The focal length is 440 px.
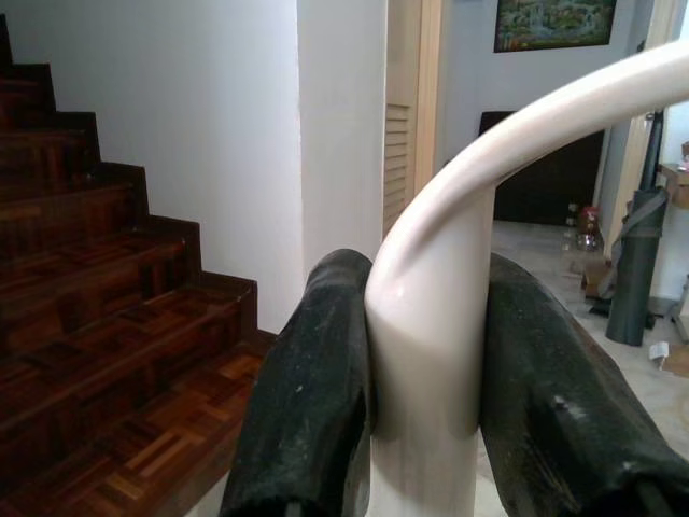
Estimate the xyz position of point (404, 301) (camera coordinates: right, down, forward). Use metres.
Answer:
(0.009, 0.008, 0.066)

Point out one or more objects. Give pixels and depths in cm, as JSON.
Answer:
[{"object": "dustpan handle", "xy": [431, 324], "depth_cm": 6.6}]

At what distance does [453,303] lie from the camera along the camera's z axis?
2.56 inches

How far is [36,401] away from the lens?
83.5cm

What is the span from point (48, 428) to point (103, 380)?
119mm

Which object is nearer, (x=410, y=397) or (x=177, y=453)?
(x=410, y=397)

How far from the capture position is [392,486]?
0.08 meters

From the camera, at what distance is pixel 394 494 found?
0.259 feet

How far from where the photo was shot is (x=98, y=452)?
0.89 m

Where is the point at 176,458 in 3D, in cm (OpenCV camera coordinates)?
(-35.4, 43.2, 88.8)

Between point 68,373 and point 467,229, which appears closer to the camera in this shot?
point 467,229

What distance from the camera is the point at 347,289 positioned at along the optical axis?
0.07 metres

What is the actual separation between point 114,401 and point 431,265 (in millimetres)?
1066

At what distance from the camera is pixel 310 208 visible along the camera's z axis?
3.753 feet

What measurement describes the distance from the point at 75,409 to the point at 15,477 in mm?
139

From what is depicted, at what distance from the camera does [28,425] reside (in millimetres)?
810
